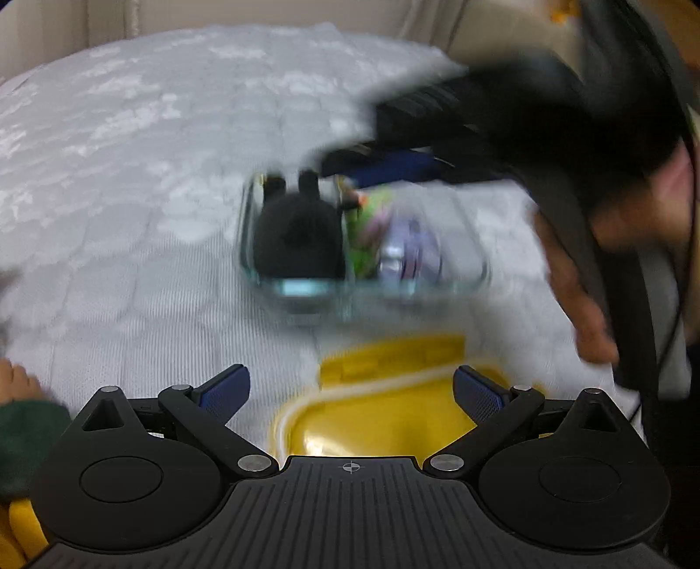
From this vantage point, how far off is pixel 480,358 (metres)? 0.254
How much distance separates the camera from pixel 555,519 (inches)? 1.5
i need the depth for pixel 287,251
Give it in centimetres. 20.7
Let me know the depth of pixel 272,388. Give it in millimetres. 209
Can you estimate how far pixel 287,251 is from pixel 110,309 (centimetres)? 15.7
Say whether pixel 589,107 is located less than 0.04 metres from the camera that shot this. nope
